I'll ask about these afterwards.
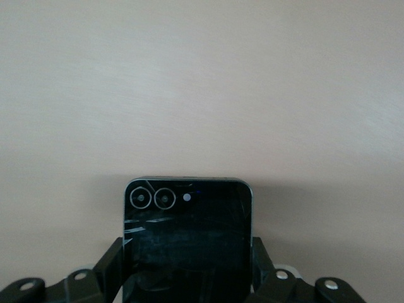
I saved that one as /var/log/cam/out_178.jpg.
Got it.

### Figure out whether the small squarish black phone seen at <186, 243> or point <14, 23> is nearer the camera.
The small squarish black phone seen at <186, 243> is closer to the camera.

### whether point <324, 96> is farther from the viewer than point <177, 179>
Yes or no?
Yes

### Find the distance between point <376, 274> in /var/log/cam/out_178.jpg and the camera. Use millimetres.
Approximately 200 millimeters.

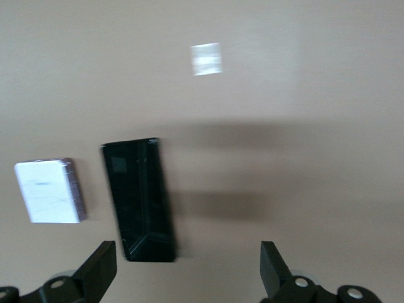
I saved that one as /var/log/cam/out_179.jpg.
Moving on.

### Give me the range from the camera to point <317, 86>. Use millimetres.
About 241 millimeters from the camera.

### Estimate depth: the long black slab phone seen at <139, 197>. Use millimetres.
I'd estimate 294 millimeters.

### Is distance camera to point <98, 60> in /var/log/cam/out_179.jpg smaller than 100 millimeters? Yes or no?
No

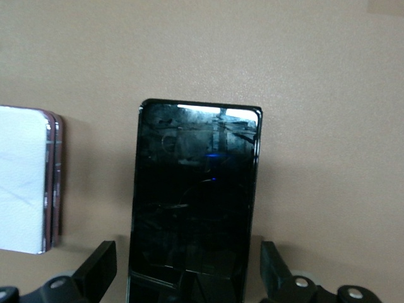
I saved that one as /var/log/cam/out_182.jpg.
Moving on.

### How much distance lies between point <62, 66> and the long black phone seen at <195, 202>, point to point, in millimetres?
My estimate is 117 millimeters.

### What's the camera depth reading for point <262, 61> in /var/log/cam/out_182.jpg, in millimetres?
Estimated at 144 millimeters.

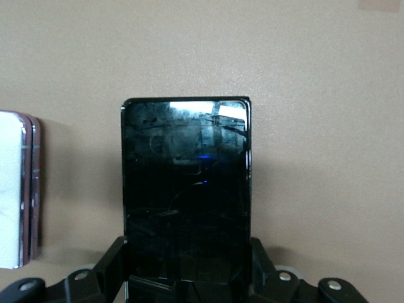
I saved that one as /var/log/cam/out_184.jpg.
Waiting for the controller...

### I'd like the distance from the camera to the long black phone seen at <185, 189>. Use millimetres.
Somewhere near 132 millimeters.

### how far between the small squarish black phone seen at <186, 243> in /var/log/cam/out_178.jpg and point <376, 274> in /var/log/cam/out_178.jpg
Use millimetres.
Looks like 173 millimeters.

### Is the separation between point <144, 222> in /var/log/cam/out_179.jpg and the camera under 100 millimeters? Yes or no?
No

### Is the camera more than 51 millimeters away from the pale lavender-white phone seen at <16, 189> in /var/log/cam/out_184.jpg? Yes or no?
Yes

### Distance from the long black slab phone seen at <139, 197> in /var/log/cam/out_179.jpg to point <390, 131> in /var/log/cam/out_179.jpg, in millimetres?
Roughly 277 millimeters.

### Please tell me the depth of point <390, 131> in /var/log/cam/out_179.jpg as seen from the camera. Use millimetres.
Approximately 239 millimeters.

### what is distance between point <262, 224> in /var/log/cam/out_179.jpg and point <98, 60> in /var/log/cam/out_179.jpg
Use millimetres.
Somewhere around 267 millimeters.

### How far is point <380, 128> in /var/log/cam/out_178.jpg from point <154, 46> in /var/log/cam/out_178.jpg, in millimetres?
The distance is about 187 millimeters.

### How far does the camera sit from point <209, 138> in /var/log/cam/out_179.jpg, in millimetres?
Looks like 273 millimeters.

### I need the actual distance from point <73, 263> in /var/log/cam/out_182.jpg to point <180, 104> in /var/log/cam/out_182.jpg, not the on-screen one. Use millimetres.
My estimate is 127 millimeters.

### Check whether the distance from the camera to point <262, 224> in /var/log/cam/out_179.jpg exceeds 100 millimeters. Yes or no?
Yes

